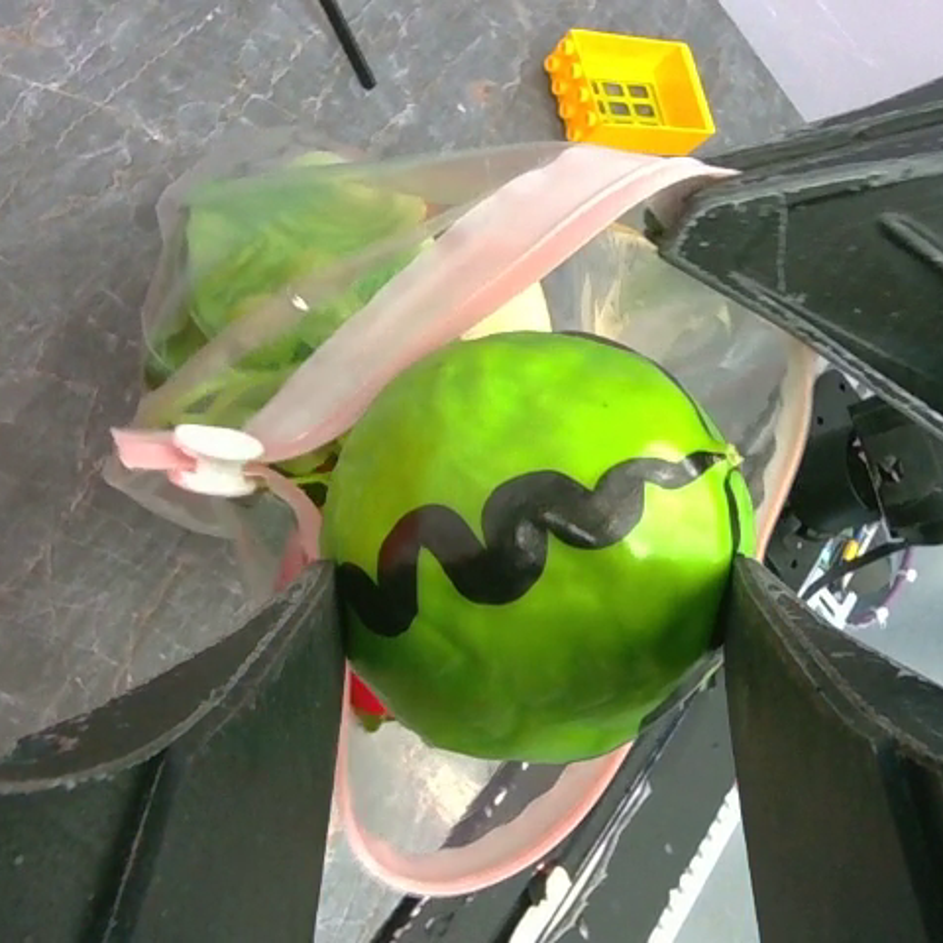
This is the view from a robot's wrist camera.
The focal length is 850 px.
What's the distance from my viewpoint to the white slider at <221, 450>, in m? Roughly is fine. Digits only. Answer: 0.15
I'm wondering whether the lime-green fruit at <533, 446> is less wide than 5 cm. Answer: No
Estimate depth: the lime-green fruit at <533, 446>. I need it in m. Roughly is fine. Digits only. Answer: 0.13
